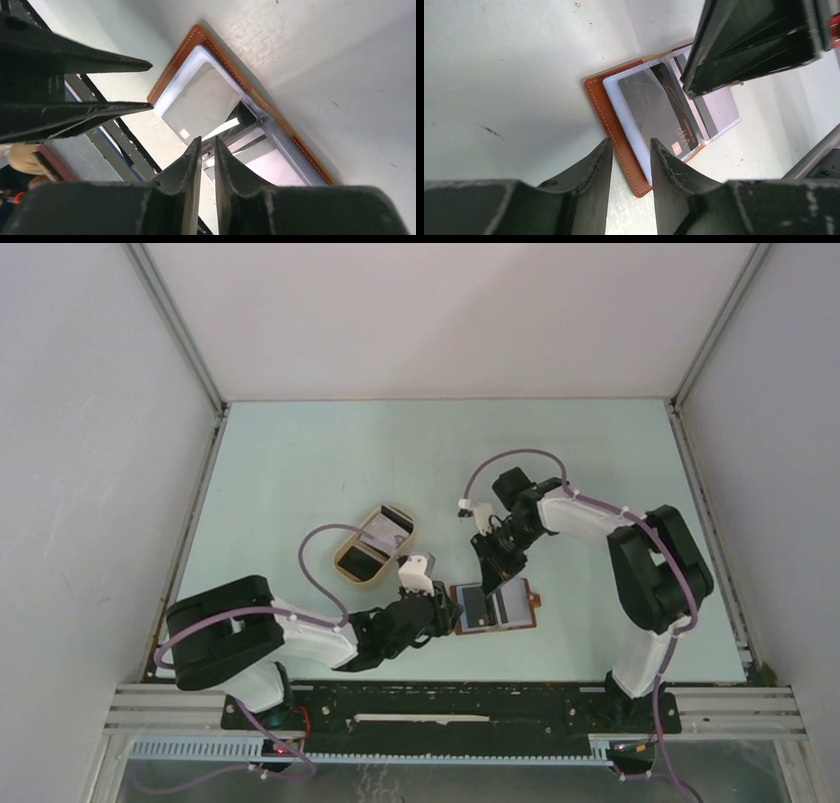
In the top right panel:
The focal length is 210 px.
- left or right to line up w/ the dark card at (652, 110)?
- right
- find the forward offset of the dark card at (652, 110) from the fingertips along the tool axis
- 3.8 cm
